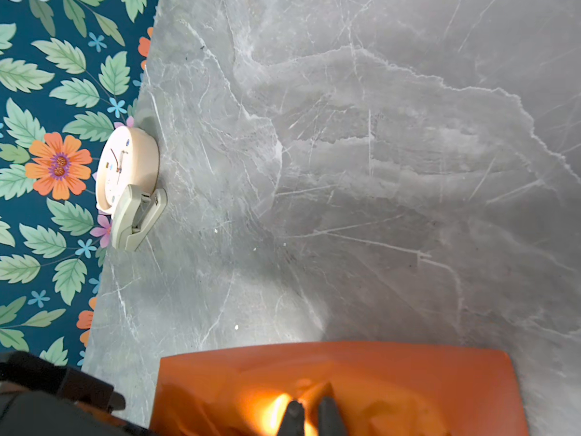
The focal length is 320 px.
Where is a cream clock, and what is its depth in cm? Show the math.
Pixel: (128, 194)
Endpoints: (119, 127), (139, 244)
Apparent span = √((139 − 119)² + (244 − 127)²) = 119 px
True span ≈ 17.3 cm
Distance = focal length × true span / apparent span = 320 × 17.3 / 119 = 46.5 cm
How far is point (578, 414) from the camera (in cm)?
15.6
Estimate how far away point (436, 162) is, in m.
0.22
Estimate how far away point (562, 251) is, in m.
0.17
